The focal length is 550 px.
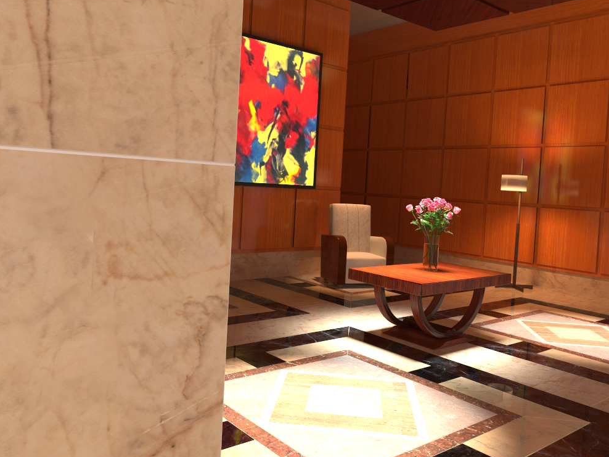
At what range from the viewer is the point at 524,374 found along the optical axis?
3.65m

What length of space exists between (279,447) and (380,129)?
7.62 metres

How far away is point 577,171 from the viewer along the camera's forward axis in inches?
271

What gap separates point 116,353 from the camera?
2.43ft

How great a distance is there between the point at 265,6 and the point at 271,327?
12.8 ft

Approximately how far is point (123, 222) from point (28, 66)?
0.73ft

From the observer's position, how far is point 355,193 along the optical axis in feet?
32.7

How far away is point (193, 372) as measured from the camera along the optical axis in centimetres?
82

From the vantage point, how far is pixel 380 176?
9.45m

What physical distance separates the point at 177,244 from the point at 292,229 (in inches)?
244

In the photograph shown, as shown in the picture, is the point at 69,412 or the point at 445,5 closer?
the point at 69,412

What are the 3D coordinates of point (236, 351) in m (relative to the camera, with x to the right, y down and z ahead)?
(-0.47, 0.85, 3.80)

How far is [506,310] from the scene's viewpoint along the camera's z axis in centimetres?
565

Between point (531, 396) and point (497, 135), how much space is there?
5215 millimetres

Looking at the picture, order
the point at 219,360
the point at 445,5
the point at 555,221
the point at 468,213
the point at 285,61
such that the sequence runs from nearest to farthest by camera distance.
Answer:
the point at 219,360 → the point at 445,5 → the point at 285,61 → the point at 555,221 → the point at 468,213

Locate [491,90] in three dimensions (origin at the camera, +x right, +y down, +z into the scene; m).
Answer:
(2.70, -1.98, 7.80)

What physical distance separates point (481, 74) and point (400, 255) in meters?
3.14

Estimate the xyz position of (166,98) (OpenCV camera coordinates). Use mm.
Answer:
(-191, -180, 748)

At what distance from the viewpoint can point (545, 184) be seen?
284 inches

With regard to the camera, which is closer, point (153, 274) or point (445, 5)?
point (153, 274)

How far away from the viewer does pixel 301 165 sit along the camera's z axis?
686cm

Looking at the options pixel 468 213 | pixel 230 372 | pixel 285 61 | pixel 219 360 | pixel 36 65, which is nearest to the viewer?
pixel 36 65

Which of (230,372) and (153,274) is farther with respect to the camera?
(230,372)
